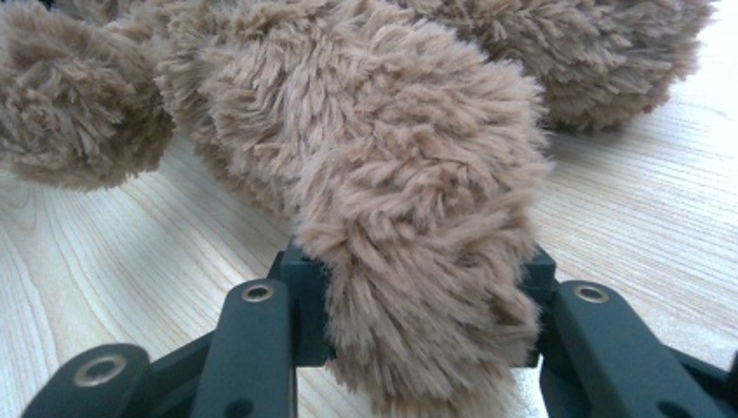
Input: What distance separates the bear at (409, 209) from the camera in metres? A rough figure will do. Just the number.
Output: 0.07
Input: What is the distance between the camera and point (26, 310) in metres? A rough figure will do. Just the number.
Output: 0.20
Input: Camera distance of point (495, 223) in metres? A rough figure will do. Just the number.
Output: 0.07
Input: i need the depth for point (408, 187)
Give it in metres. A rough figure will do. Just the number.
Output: 0.07
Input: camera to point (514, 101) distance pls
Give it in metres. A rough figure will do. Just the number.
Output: 0.08
